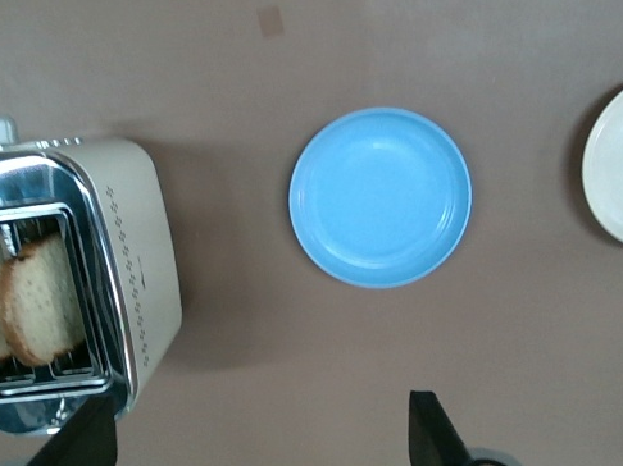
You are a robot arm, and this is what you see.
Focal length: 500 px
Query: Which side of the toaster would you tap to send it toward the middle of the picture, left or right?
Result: Left
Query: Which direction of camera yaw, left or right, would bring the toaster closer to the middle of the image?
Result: Left
